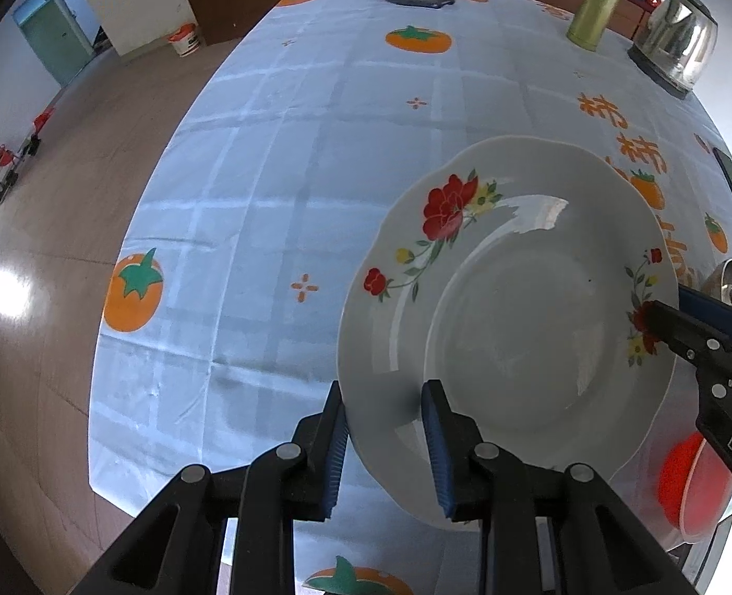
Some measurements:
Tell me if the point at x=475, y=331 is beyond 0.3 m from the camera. Nope
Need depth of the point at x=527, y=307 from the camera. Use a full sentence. The camera sees the point at x=527, y=307 at a depth of 0.131 m.
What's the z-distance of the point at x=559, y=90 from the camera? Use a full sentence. The picture puts the point at x=559, y=90 at a depth of 0.288 m.
